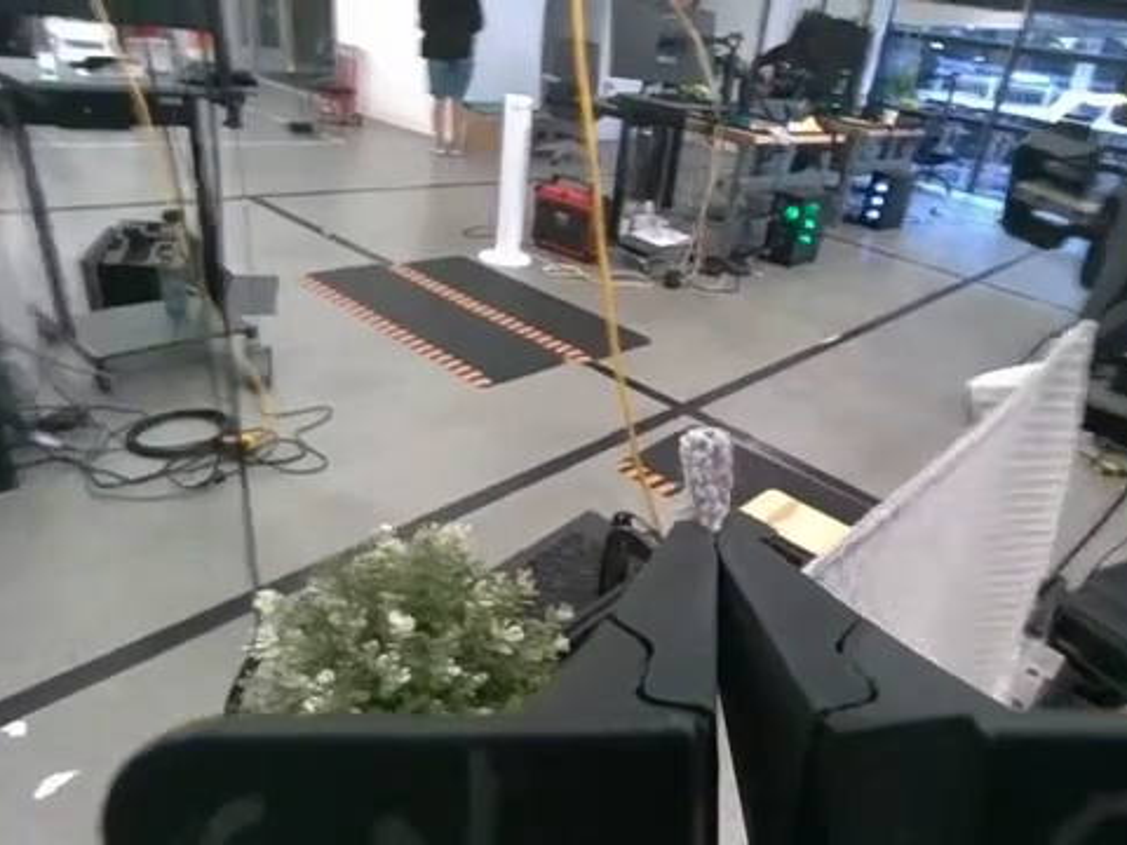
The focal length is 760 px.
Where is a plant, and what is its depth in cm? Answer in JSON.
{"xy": [409, 634], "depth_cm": 38.3}
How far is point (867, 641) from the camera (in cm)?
6.9
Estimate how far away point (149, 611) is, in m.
1.704
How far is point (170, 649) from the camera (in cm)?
161.8
